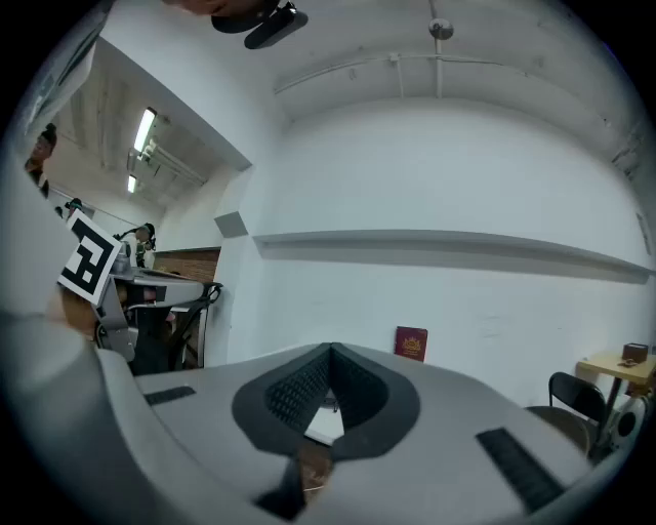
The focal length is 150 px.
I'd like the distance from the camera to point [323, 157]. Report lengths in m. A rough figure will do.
Point [323, 157] sits about 1.16 meters away.
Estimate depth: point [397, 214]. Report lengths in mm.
It's 806 millimeters away.
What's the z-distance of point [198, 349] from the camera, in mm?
The camera is 1340 millimeters from point [198, 349].
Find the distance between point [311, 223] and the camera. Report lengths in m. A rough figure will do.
Somewhere near 1.01 meters.
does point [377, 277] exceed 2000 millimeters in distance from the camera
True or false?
False
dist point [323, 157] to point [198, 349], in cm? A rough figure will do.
Around 241 centimeters.
